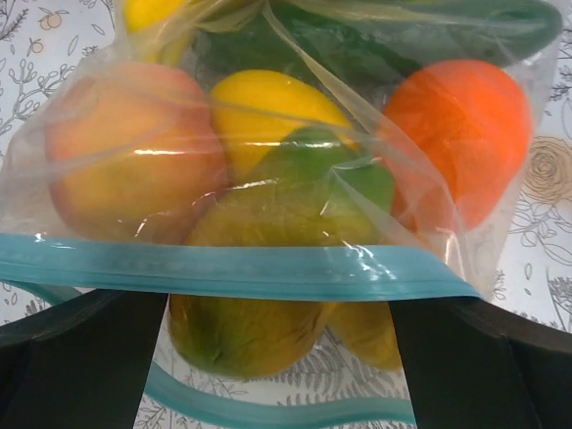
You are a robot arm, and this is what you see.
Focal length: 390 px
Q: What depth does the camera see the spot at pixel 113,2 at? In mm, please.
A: roughly 241 mm
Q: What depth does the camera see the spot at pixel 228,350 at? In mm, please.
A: roughly 135 mm
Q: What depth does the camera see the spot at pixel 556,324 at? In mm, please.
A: roughly 210 mm
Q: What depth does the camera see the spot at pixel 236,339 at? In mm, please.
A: roughly 134 mm
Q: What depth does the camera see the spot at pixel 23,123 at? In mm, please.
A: roughly 232 mm
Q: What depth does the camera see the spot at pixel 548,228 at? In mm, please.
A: roughly 217 mm
